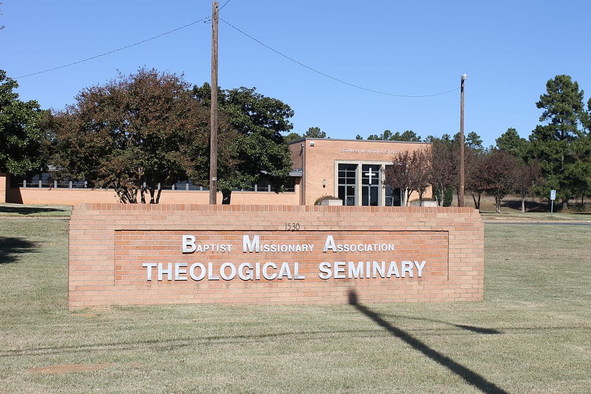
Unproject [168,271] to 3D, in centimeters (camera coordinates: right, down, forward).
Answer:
(-208, 123, 1043)

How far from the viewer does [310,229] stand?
431 inches

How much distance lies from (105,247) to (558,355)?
22.1ft

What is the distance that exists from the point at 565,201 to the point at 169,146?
2287 inches

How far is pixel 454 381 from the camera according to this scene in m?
6.20

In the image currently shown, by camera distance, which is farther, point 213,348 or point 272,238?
point 272,238

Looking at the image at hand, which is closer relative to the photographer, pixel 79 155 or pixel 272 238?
pixel 272 238

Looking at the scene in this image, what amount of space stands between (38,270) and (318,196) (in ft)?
130

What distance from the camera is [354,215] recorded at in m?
11.1

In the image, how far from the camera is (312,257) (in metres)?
10.9

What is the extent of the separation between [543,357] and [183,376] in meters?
4.02

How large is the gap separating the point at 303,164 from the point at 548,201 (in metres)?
37.0

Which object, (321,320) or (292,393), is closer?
(292,393)

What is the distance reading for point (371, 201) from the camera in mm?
57094

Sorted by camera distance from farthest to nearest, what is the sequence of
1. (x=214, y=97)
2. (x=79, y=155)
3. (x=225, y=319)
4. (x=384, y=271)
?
(x=79, y=155)
(x=214, y=97)
(x=384, y=271)
(x=225, y=319)

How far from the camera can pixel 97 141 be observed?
25656 mm

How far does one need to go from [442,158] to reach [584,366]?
4846cm

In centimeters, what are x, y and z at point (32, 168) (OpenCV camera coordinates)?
(-1353, -149, 3284)

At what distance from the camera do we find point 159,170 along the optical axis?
26906 mm

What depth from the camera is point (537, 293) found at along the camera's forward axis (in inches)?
513

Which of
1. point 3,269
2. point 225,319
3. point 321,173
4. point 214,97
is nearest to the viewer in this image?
point 225,319

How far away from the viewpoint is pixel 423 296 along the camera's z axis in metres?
11.4

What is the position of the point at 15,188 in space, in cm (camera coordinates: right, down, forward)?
(-2178, -67, 4969)
